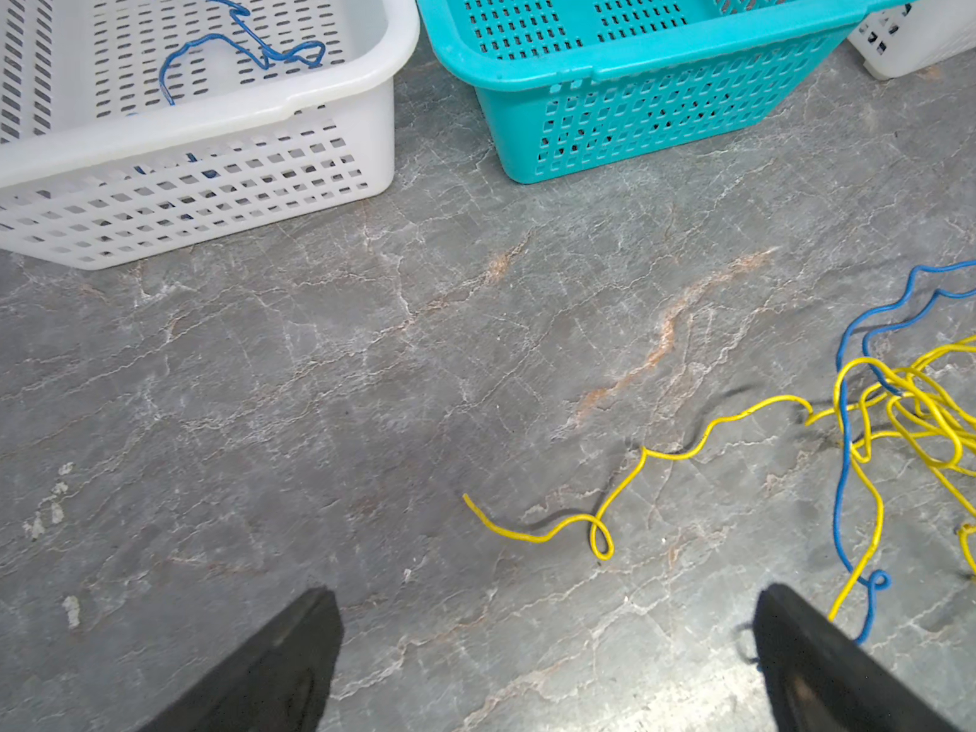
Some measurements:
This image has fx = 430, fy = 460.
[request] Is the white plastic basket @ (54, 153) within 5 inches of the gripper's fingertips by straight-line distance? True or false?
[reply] false
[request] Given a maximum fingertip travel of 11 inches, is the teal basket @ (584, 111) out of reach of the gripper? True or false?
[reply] false
